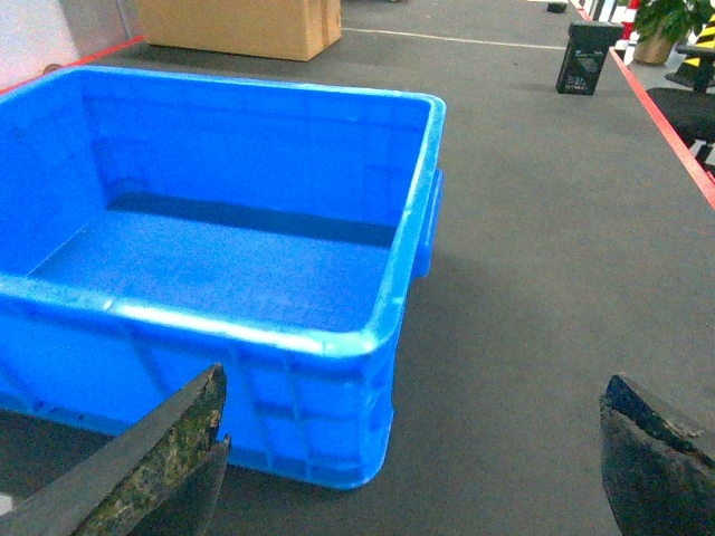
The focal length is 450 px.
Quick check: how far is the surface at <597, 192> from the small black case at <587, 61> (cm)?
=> 43.4 centimeters.
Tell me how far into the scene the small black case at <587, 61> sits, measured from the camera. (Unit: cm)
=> 92.6 centimeters.
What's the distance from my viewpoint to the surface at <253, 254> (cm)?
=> 51.0 centimeters.
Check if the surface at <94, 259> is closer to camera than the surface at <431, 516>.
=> Nope.
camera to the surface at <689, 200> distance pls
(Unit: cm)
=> 64.9 centimeters.
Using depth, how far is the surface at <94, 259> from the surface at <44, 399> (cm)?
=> 20.8 centimeters.
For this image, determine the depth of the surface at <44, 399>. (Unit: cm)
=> 33.9 centimeters.
